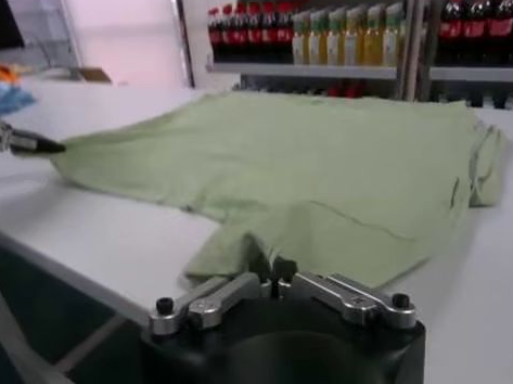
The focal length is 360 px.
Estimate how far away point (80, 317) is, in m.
1.210
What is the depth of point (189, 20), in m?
2.366
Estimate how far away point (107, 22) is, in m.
2.775
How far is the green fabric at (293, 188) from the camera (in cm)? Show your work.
Physical span ≈ 51.5 cm
Edge pixels: (65, 177), (496, 198)
Apparent span = √((496 − 65)² + (198 − 177)²) = 432 px
Depth = focal length × physical span ÷ apparent span = 360 × 51.5 ÷ 432 = 42.9 cm
